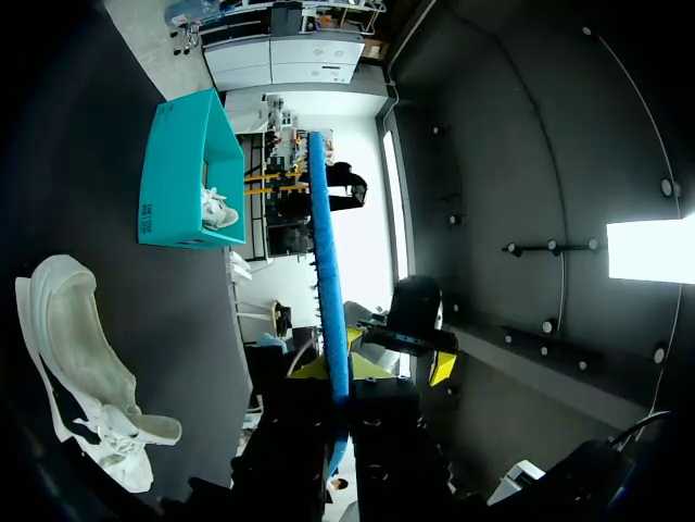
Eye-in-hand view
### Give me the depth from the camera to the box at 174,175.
289 mm

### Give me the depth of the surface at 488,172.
2223 mm

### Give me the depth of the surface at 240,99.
2195 mm

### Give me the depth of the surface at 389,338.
284 mm

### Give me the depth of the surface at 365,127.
3344 mm

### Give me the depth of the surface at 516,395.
1847 mm

